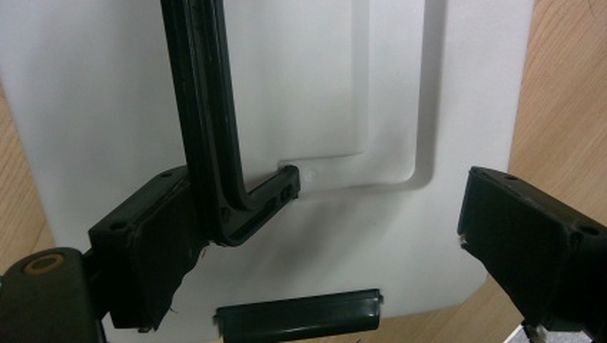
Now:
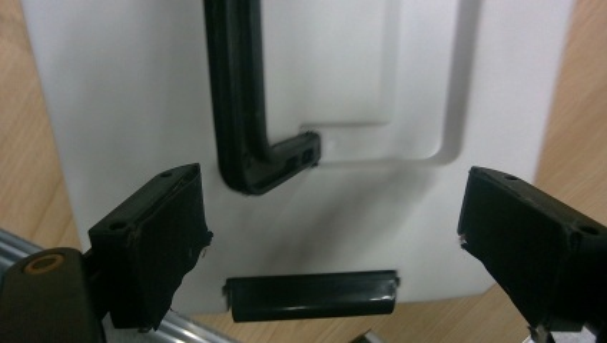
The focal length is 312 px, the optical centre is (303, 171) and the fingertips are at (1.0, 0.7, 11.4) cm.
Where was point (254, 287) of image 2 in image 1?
[243, 314]
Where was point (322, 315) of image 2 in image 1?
[311, 335]
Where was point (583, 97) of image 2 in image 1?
[546, 112]
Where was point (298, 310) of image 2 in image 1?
[288, 333]
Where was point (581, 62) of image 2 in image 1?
[543, 79]
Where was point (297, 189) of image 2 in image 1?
[279, 222]
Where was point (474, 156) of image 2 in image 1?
[446, 178]
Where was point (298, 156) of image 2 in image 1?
[277, 196]
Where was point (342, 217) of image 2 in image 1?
[325, 243]
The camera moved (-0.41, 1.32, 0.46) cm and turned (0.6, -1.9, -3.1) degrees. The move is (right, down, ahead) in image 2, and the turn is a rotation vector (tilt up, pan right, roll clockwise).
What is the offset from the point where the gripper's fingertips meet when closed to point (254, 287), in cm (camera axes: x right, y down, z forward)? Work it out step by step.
In image 1: (243, 314)
Lens distortion: small
Corrected for the turn = (243, 314) rotated by (-0.6, 1.9, 3.1) degrees = (246, 314)
Disparity in y = 314 - 287 = 27 px
Pixels from centre = 314 - 171 = 143 px
Depth = (focal length * move down - pixels from centre * move ahead) / disparity = (312 * 1.32 - 143 * 0.46) / 27 = (411.84 - 65.78) / 27 = 346.06 / 27 = 12.8 cm
Right of the camera = (x - centre x) * depth / focal length = (254 - 303) * 12.8 / 312 = -2.0 cm
Down from the camera = (y - centre y) * depth / focal length = (287 - 171) * 12.8 / 312 = 4.8 cm
Offset = (right, down, depth) - fingertips = (-2.0, 4.8, 12.8) - (1.0, 0.7, 11.4) = (-3.0, 4.1, 1.4) cm
Between the fingers? no
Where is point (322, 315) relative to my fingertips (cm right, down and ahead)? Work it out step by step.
In image 1: (311, 335)
Lens distortion: small
Corrected for the turn = (311, 335) rotated by (-0.6, 1.9, 3.1) degrees = (312, 340)
Disparity in y = 340 - 315 = 25 px
Pixels from centre = 340 - 171 = 169 px
Depth = (focal length * move down - pixels from centre * move ahead) / disparity = (312 * 1.32 - 169 * 0.46) / 25 = (411.84 - 77.74) / 25 = 334.1 / 25 = 13.4 cm
Right of the camera = (x - centre x) * depth / focal length = (322 - 303) * 13.4 / 312 = 0.8 cm
Down from the camera = (y - centre y) * depth / focal length = (315 - 171) * 13.4 / 312 = 6.2 cm
Offset = (right, down, depth) - fingertips = (0.8, 6.2, 13.4) - (1.0, 0.7, 11.4) = (-0.2, 5.5, 2.0) cm
Between the fingers? no
